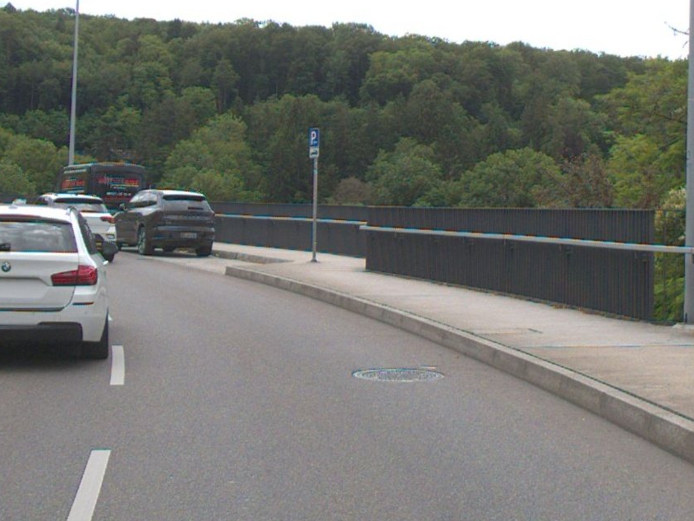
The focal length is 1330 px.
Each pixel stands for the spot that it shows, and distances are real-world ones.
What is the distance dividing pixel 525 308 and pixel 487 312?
80 centimetres

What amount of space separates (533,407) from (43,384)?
13.6 ft

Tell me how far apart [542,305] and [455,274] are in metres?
5.06

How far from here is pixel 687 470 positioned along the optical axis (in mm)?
7853

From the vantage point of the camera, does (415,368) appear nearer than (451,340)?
Yes

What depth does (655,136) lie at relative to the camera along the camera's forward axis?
26.7m

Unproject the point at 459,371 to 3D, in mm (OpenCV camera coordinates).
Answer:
(1057, 995, 12480)

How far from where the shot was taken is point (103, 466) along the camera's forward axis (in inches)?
312

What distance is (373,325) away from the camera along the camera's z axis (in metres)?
17.2

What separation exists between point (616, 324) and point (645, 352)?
3.00m

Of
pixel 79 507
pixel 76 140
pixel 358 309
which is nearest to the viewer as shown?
pixel 79 507

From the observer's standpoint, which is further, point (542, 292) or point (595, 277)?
point (542, 292)

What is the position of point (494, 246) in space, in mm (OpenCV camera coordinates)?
(2396, -215, 21570)

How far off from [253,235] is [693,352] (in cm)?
3076

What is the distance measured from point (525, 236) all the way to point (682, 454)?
11.6 metres

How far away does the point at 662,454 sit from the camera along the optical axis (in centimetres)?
836

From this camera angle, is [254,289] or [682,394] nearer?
[682,394]

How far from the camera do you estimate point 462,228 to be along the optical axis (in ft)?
75.6

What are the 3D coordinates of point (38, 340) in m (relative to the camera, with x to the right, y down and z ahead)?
(-2.67, 0.66, 11.55)

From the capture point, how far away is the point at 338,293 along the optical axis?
20.5 m

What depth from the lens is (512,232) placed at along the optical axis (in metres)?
20.8

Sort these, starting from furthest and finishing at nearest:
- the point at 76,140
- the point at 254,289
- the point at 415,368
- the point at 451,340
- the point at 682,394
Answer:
the point at 76,140, the point at 254,289, the point at 451,340, the point at 415,368, the point at 682,394

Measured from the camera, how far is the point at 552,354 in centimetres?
1221
